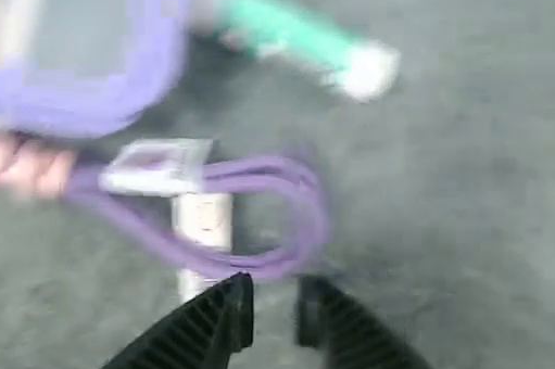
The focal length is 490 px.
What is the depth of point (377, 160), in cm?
20.4
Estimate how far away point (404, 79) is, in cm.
20.6
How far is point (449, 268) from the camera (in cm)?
21.2
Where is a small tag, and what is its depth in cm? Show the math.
Location: (150, 167)
Endpoints: (106, 167), (202, 167)
Size in the image = 202 - 106 = 96 px
Real size ≈ 3.4 cm
Distance = focal length * real size / size in the image = 490 * 3.4 / 96 = 17.4 cm
